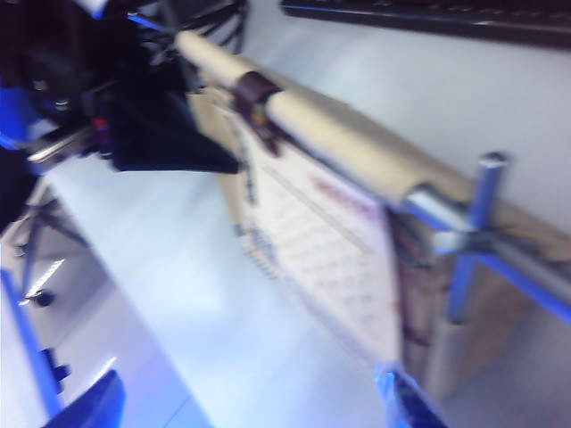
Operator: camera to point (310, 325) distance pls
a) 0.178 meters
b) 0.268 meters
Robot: b
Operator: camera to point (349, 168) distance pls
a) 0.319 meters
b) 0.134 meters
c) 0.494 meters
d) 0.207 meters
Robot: b
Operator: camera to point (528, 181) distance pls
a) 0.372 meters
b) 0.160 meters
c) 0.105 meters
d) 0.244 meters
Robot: d
